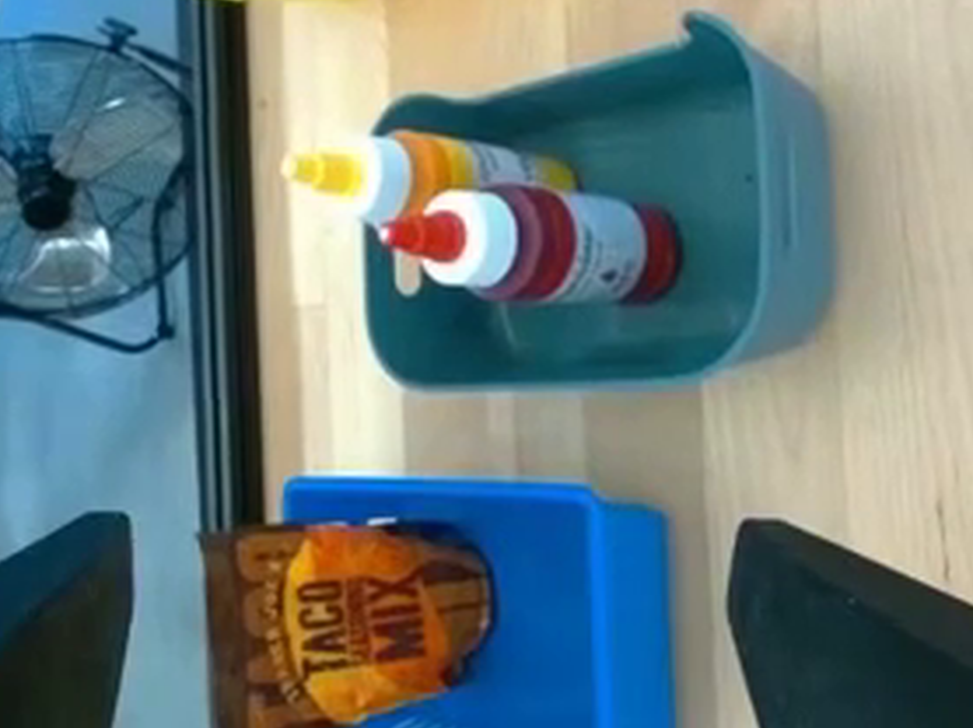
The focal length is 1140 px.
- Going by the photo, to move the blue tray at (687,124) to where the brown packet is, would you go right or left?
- Left.
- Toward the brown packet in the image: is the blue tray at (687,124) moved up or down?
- Down.
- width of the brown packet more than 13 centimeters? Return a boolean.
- False
